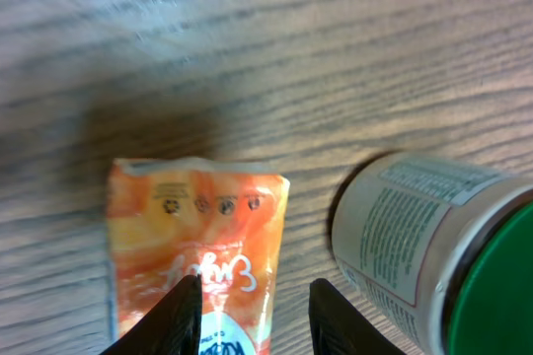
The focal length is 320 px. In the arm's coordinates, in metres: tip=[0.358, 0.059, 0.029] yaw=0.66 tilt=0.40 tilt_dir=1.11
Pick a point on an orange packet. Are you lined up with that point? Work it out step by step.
Orange packet: at (196, 211)
Going straight down, the gripper lands at: (255, 289)
Gap right in the picture ~ -0.016 m
Gap up in the picture ~ 0.026 m
Picture right, in the arm's axes = (cos(yaw), sin(yaw)) = (cos(0.66), sin(0.66)) = (0.790, 0.613)
Picture up, in the arm's axes = (-sin(yaw), cos(yaw)) = (-0.613, 0.790)
Move = gap right * picture right + gap up * picture up = -0.016 * (0.790, 0.613) + 0.026 * (-0.613, 0.790) = (-0.029, 0.011) m
Goal = tip + move = (0.358, 0.059) + (-0.029, 0.011) = (0.329, 0.070) m
Distance to move = sqrt((-0.029)**2 + 0.011**2) = 0.031 m
Lined up (within 0.02 m)? 0.031 >= 0.02, so no
